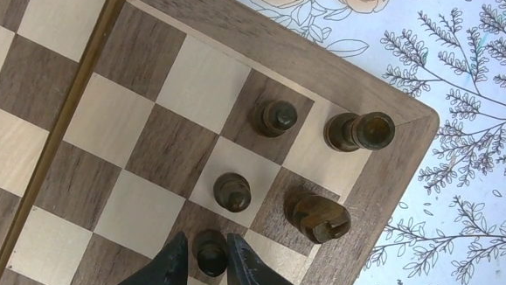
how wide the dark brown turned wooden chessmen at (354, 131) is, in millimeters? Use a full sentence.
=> The dark brown turned wooden chessmen at (354, 131) is approximately 12 mm in width.
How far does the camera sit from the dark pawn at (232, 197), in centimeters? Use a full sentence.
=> The depth of the dark pawn at (232, 197) is 13.9 cm.
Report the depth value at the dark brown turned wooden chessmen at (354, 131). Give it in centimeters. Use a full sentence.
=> In this image, the depth of the dark brown turned wooden chessmen at (354, 131) is roughly 13.4 cm.
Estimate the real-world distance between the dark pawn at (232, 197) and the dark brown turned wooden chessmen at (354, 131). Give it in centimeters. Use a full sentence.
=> A straight line from the dark pawn at (232, 197) to the dark brown turned wooden chessmen at (354, 131) would be 4.9 cm long.
